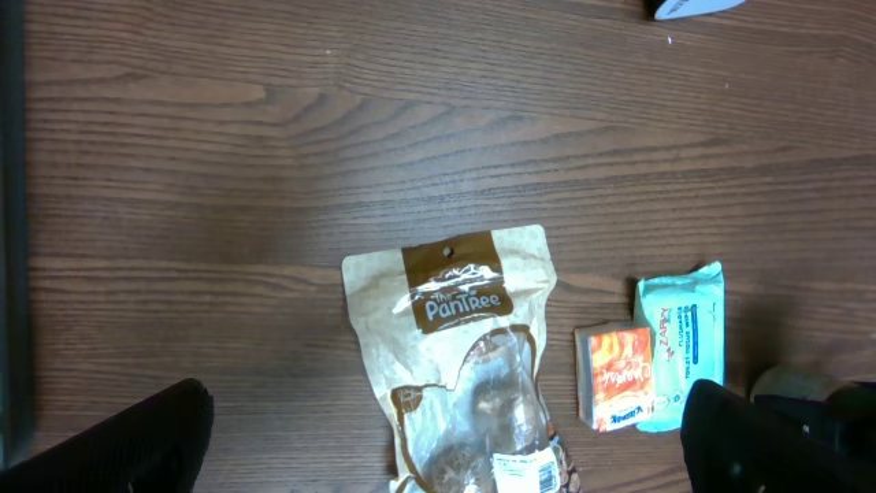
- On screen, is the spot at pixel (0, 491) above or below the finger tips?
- below
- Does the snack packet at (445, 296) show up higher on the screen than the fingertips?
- yes
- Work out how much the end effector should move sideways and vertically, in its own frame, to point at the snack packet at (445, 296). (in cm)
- 0.5 cm to the right and 9.5 cm down
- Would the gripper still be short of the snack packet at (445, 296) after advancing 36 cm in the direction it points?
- no
